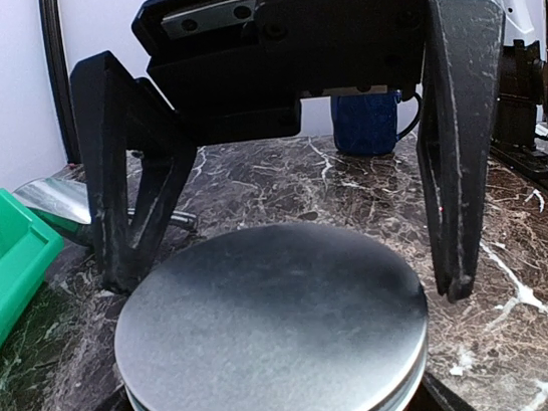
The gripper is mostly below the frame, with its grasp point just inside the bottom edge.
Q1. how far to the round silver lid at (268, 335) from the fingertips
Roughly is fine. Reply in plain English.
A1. Distance from the claw tips to the round silver lid at (268, 335) is estimated at 3 centimetres.

